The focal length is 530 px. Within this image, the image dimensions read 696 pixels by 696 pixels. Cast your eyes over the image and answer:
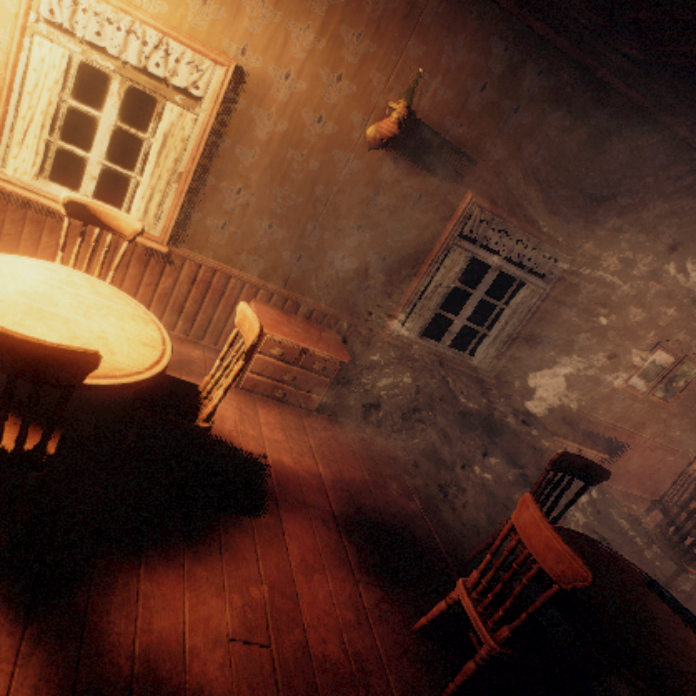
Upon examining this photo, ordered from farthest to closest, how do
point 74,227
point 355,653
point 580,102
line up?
point 580,102 → point 74,227 → point 355,653

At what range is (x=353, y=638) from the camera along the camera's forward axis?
3.10 meters

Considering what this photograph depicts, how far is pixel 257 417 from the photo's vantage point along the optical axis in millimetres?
4710

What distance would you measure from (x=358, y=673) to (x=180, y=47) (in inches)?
178

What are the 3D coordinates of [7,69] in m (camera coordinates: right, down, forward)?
(-2.56, -2.08, 3.81)

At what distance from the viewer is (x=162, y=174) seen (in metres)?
4.50

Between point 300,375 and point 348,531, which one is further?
point 300,375

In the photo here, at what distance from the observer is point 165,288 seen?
4970 mm

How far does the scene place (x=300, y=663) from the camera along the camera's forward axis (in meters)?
2.75

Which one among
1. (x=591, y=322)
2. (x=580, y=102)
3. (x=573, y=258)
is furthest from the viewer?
(x=591, y=322)

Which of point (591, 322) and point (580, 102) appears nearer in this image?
point (580, 102)

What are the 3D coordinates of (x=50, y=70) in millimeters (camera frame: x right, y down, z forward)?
(-2280, -2106, 3929)

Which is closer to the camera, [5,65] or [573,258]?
[5,65]

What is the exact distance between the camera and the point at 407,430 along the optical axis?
20.3ft

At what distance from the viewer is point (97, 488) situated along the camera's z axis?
3.01 metres

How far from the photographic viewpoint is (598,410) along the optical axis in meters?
7.41

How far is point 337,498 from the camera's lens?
4264 millimetres

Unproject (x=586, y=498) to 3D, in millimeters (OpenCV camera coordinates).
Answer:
(3010, 1974, 7236)

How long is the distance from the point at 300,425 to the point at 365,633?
2.14 metres

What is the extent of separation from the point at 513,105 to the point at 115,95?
3.45 metres

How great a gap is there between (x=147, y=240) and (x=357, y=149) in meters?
2.05

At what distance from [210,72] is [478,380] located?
434 centimetres

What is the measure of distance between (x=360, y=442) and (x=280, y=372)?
1.09 m
